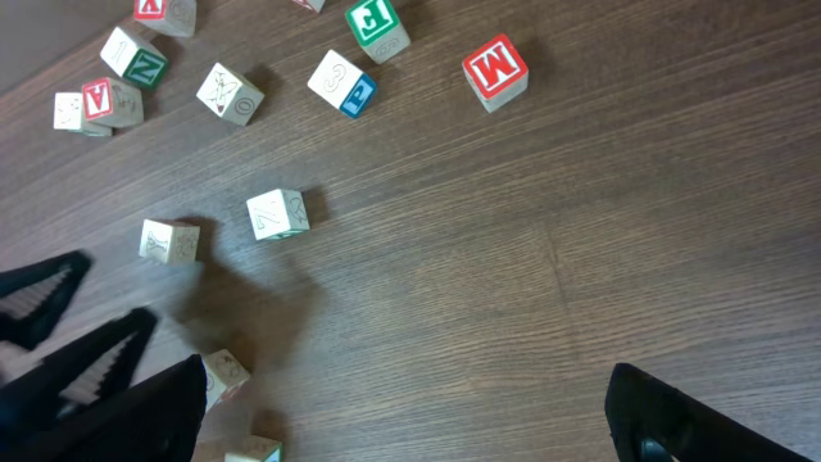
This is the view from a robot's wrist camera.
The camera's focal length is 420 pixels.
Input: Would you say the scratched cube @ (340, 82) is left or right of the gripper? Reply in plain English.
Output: From the hand's current position, the scratched cube @ (340, 82) is to the left.
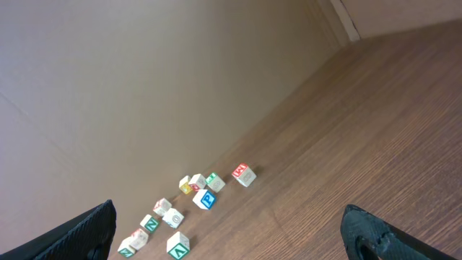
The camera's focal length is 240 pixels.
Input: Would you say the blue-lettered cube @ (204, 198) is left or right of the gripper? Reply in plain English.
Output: From the hand's current position, the blue-lettered cube @ (204, 198) is to the left.
